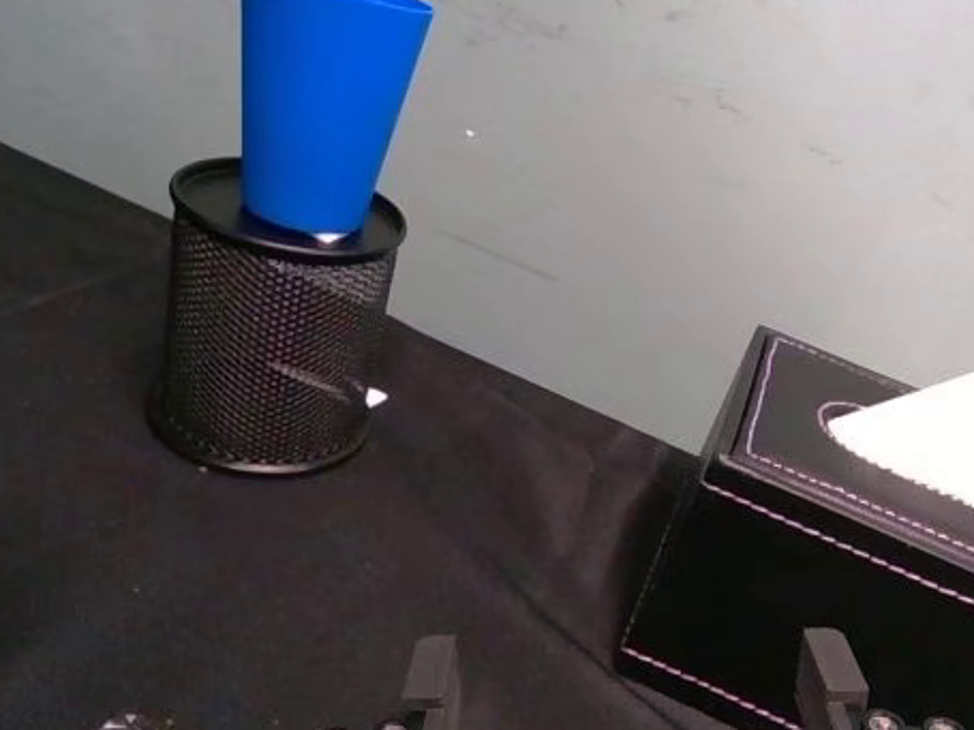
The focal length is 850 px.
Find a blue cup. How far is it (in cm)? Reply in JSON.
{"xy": [335, 39], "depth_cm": 25.8}
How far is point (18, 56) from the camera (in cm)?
82.9
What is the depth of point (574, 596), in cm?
31.9
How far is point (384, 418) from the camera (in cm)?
38.2
